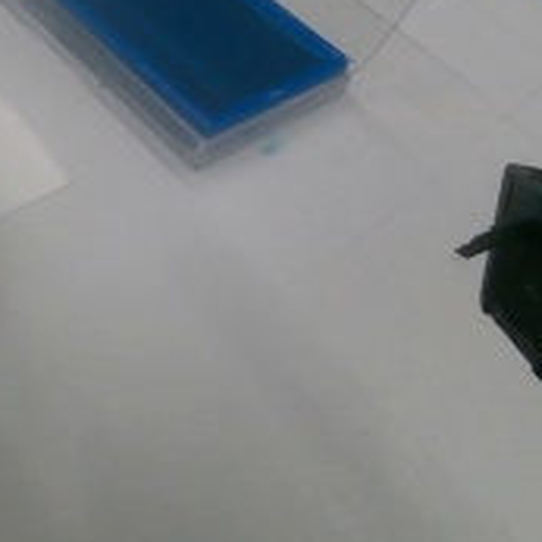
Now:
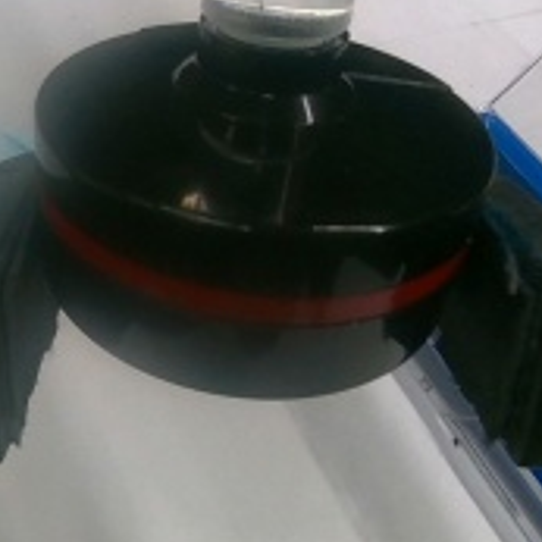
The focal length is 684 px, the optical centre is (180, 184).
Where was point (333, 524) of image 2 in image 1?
[5, 128]
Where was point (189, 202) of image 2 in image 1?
out of view
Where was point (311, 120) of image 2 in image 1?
out of view
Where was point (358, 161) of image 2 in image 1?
out of view
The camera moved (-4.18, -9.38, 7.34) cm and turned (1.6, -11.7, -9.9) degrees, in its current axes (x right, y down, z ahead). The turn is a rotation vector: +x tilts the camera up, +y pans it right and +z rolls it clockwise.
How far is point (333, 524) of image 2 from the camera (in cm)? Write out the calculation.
Same point in image 1: (5, 128)
Lens distortion: small
Corrected for the turn = (5, 128) rotated by (-1.6, 11.7, 9.9) degrees = (158, 132)
Parallax in y = 132 - 524 = -392 px
Pixels from centre = 132 - 184 = -52 px
Depth = (focal length * move down - pixels from centre * move ahead) / parallax = (684 * (-9.38) - (-52) * 7.34) / (-392) = (-6415.92 - (-381.68)) / (-392) = -6034.24 / (-392) = 15.4 cm
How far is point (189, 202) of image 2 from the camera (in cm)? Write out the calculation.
Same point in image 1: out of view, so can't triangulate
Depth by eye ≈ 7.1 cm
